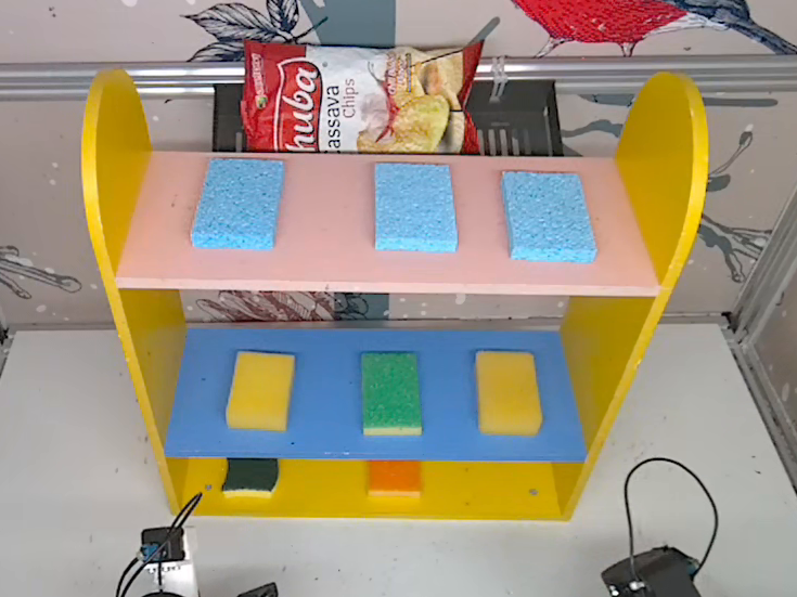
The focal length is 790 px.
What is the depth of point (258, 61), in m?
0.88
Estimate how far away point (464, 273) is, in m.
0.72
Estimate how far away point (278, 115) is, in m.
0.90
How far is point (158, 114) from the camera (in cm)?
101.2
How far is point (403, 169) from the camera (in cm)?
79.1
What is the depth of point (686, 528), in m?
1.00
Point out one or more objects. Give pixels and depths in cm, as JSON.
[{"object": "orange sponge", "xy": [387, 478], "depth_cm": 102.5}, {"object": "dark green wavy sponge", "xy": [242, 472], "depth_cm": 102.7}, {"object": "red cassava chips bag", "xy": [296, 98], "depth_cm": 88.1}, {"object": "pink upper shelf board", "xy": [326, 242], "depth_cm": 74.0}, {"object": "yellow shelf unit", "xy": [330, 336], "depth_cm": 127.1}]
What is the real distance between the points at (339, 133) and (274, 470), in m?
0.43
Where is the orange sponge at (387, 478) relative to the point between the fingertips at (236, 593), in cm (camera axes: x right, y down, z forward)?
17.1, -9.4, 21.8
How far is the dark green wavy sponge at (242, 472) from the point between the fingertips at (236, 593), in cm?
24.2
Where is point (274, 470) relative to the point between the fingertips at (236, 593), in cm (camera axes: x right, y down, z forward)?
2.4, -10.3, 22.3
